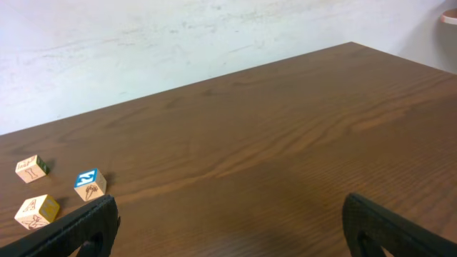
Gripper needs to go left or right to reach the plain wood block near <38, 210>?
Left.
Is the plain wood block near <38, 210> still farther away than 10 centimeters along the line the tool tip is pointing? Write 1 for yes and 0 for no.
1
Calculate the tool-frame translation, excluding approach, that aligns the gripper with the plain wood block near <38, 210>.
24.2 centimeters to the left, 14.8 centimeters down.
